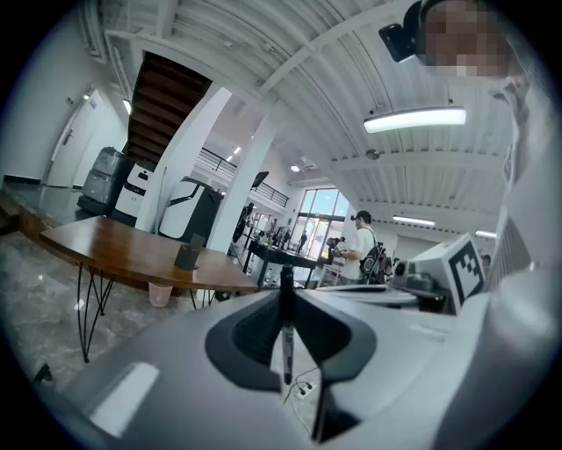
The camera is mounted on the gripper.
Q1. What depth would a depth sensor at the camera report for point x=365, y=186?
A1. Approximately 2.97 metres.

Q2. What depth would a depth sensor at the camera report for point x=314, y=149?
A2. Approximately 2.22 metres.

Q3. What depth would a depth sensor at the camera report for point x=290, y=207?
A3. Approximately 8.41 metres.

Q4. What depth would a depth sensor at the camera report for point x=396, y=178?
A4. Approximately 2.14 metres.

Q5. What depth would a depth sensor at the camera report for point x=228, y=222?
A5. Approximately 1.40 metres.

